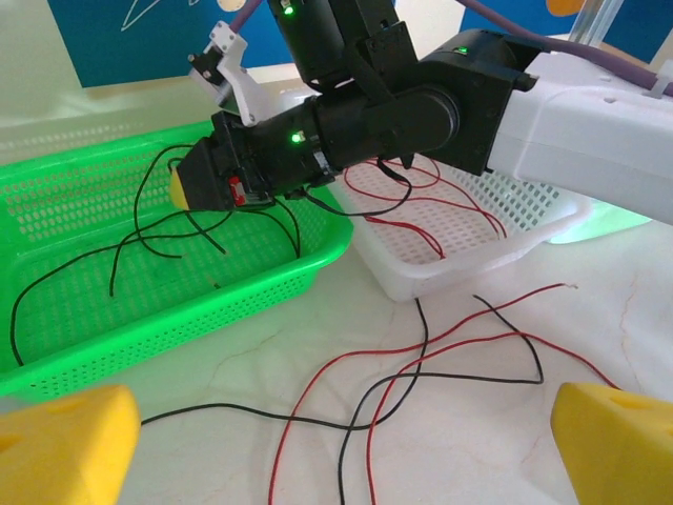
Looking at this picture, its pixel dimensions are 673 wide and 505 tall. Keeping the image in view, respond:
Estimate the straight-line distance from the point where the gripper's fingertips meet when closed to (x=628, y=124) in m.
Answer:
0.189

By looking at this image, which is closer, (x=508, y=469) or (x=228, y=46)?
(x=228, y=46)

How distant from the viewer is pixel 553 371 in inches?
16.62

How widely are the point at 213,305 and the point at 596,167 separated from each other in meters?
0.280

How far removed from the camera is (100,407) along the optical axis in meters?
0.082

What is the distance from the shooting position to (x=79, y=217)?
1.569ft

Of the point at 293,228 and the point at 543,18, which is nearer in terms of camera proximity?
the point at 293,228

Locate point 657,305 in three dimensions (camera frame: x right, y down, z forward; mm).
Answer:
(385, 64, 491)

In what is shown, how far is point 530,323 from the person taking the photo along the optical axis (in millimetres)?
460

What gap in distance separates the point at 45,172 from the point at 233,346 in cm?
27.6

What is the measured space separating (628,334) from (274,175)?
0.431m

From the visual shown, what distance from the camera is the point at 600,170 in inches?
8.11

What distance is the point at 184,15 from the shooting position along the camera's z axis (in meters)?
0.478

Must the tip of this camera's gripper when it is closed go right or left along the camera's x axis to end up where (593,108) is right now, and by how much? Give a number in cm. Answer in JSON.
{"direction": "right", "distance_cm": 12.0}

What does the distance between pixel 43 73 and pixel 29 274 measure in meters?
0.226

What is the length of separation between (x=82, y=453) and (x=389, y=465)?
324 millimetres

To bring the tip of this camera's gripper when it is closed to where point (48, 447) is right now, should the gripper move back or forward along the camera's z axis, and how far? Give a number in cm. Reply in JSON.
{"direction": "back", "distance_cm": 2.5}

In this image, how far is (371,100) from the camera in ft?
0.809

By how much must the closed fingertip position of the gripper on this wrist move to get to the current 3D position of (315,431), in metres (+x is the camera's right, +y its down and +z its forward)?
(-0.020, 0.125, 0.272)

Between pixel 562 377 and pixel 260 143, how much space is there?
1.221 feet

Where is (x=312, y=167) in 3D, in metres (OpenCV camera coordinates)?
(-0.017, -0.059, 0.293)

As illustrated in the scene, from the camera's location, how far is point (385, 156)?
26.1cm

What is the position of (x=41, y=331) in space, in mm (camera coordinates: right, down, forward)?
(-293, 79, 405)

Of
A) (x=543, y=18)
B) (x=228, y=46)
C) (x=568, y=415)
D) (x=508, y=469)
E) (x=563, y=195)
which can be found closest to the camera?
(x=568, y=415)

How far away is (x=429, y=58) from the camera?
0.729 feet

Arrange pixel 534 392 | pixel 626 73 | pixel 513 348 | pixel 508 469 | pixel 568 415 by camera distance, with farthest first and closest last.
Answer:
pixel 513 348, pixel 534 392, pixel 508 469, pixel 626 73, pixel 568 415
